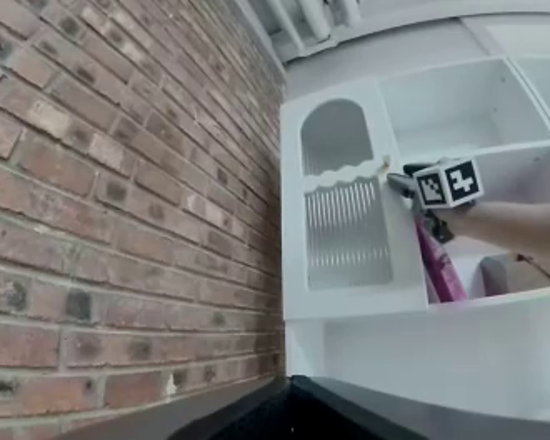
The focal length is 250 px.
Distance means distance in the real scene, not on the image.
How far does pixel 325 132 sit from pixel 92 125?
55.2 centimetres

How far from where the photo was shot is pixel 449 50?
3.279 feet

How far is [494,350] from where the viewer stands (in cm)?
45.8

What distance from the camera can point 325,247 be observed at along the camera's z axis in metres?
0.571

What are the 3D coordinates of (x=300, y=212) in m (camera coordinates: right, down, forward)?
(0.061, -0.019, 0.597)

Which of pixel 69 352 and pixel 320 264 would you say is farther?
pixel 320 264

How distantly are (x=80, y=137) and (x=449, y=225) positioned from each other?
0.616 meters

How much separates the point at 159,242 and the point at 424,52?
1455mm

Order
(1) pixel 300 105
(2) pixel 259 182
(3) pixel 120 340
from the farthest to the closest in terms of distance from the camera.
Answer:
(2) pixel 259 182 > (1) pixel 300 105 > (3) pixel 120 340

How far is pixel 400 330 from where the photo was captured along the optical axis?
1.939 feet

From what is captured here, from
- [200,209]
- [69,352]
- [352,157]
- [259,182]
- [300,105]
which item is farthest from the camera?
[259,182]

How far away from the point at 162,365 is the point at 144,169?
342 millimetres

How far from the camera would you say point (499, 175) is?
50.9 centimetres

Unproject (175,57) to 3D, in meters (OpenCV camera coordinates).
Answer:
(-0.239, -0.397, 0.552)

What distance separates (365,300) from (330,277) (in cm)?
10.9

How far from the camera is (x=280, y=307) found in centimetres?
78.3

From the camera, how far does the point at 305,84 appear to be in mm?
1319

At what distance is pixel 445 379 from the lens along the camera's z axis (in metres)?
0.488

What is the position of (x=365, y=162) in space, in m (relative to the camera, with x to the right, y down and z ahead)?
(0.208, -0.137, 0.562)

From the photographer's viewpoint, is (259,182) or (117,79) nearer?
(117,79)

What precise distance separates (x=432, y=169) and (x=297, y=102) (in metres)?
0.523

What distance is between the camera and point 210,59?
694 millimetres
